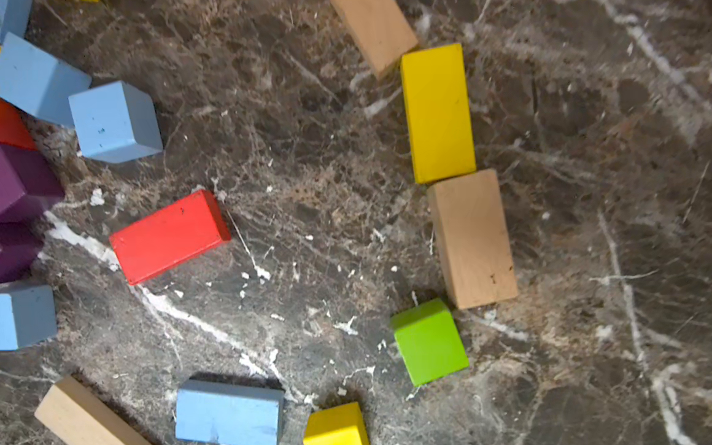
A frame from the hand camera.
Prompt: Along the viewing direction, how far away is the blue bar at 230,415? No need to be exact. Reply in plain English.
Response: Measured from the camera, the blue bar at 230,415 is 222 mm away.

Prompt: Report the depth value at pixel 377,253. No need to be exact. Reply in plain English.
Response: From the viewpoint of this photo, pixel 377,253 is 235 mm away.

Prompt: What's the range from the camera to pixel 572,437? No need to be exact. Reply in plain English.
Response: The range from the camera to pixel 572,437 is 233 mm.

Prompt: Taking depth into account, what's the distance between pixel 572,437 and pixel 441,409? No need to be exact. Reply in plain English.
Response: Taking depth into account, pixel 572,437 and pixel 441,409 are 75 mm apart.

